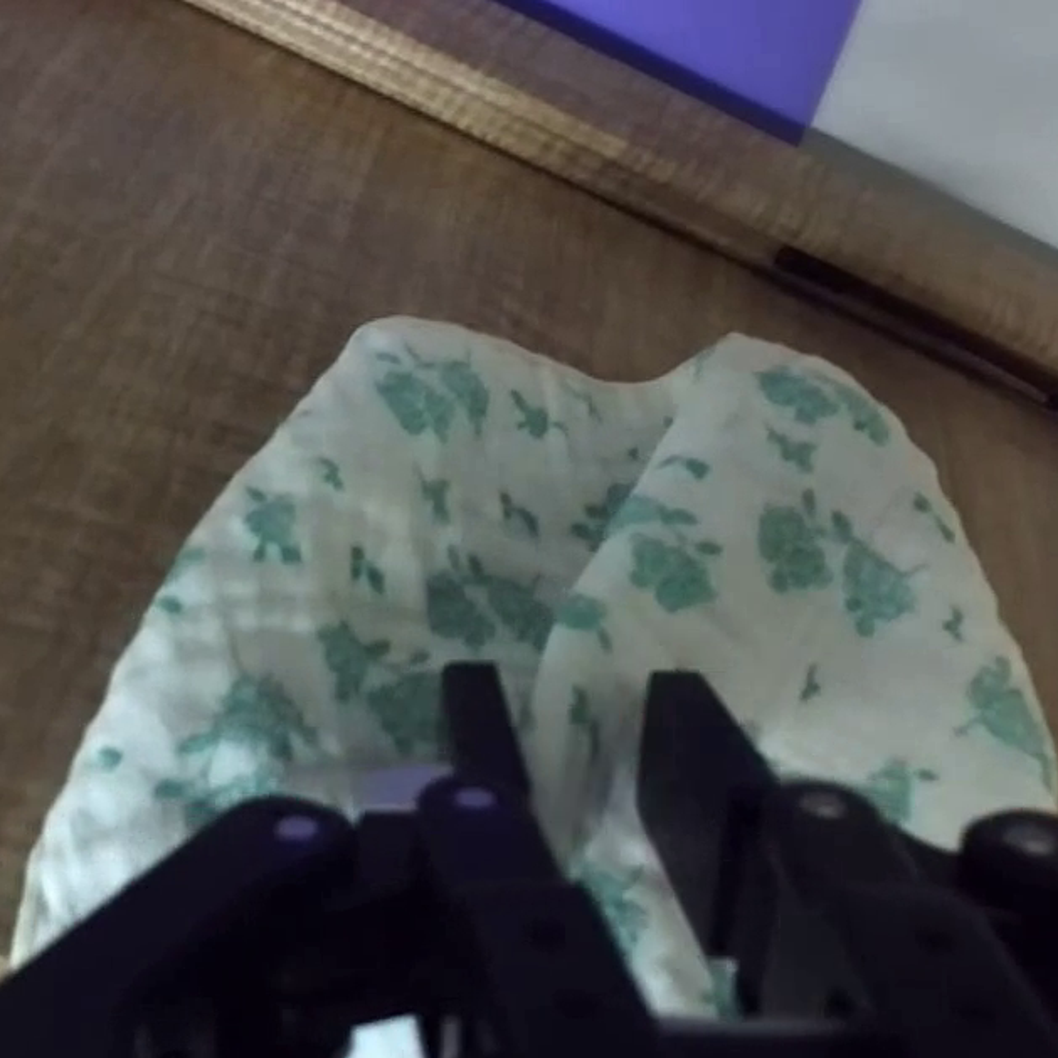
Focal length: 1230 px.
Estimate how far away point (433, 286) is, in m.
0.257
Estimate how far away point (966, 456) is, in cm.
28.8
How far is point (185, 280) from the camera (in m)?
0.232
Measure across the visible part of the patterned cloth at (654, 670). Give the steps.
Actual span ≈ 13.2 cm
Endpoints: (140, 628), (1035, 702)
Apparent span = √((1035 − 140)² + (702 − 628)²) = 898 px
